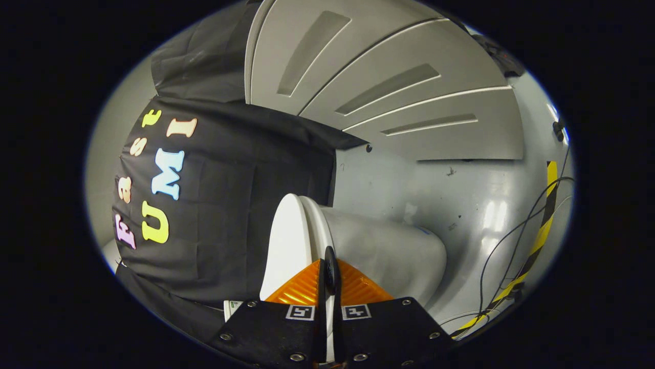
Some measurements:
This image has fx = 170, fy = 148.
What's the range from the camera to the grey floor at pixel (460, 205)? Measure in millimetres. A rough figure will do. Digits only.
404
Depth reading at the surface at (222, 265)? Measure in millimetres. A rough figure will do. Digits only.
834
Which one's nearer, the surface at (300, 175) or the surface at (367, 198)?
surface at (367, 198)
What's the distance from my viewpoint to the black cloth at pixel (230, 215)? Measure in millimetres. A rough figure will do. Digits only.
932
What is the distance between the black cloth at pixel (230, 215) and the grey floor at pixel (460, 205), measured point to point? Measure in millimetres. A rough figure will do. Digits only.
1188
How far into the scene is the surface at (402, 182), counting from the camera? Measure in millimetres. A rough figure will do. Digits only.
639
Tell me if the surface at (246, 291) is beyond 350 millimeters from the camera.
yes
